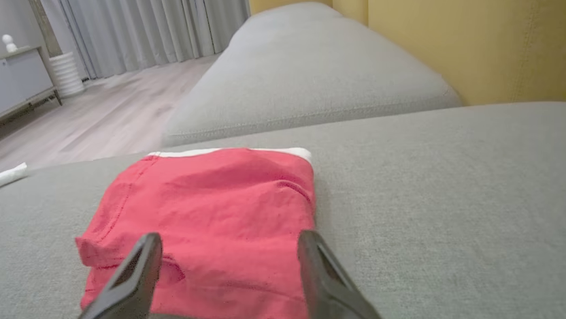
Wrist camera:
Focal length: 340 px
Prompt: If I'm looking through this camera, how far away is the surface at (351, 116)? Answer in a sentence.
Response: The distance between the lens and the surface at (351, 116) is 613 mm.

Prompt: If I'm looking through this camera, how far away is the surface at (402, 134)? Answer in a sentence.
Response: The distance between the lens and the surface at (402, 134) is 379 mm.

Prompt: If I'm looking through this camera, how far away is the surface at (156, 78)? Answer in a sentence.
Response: The distance between the lens and the surface at (156, 78) is 3090 mm.

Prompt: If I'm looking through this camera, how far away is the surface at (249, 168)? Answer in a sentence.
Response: The distance between the lens and the surface at (249, 168) is 236 mm.

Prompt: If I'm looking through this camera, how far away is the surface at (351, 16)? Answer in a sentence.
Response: The distance between the lens and the surface at (351, 16) is 1752 mm.

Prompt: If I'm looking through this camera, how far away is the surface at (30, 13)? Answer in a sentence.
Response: The distance between the lens and the surface at (30, 13) is 3008 mm.

